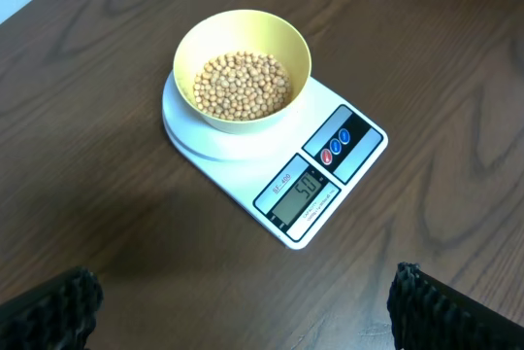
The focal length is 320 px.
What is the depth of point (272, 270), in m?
0.288
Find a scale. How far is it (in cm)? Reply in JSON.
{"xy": [288, 169], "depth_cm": 30.0}
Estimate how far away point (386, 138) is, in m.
0.314
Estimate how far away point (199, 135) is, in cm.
29.7
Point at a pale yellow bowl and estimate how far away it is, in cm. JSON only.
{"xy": [241, 29], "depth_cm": 30.3}
